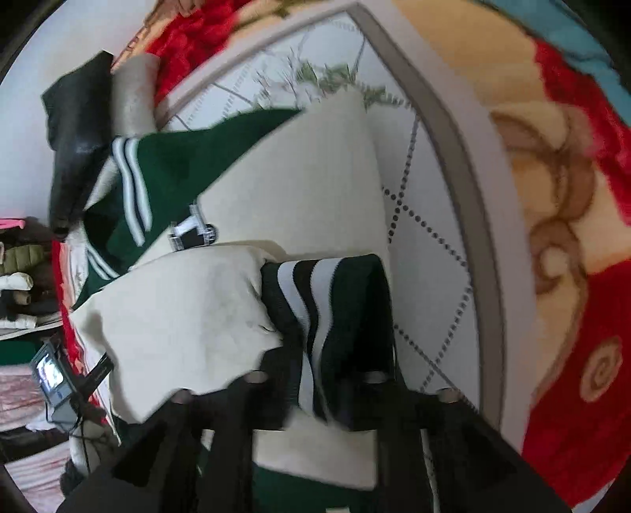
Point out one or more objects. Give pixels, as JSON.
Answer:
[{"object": "cream sleeve", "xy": [177, 308]}, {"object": "lit screen", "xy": [51, 374]}]

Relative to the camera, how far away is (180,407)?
0.061 meters

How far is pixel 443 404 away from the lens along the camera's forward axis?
6.2 centimetres

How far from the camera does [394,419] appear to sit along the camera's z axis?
0.197 feet

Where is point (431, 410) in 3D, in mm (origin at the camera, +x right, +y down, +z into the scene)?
(38, 47, 63)

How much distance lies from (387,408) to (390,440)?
13 millimetres

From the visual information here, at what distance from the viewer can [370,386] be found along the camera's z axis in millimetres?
77

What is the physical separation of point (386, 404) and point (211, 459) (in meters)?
0.055

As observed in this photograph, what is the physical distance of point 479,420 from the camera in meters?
0.052

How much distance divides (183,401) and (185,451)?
0.070ft

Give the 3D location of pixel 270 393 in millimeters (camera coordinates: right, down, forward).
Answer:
(-16, 45, 76)

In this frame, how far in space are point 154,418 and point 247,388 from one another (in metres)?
0.036

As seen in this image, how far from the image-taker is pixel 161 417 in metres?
0.056

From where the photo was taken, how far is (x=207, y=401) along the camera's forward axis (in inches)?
2.67

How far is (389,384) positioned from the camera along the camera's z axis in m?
0.076
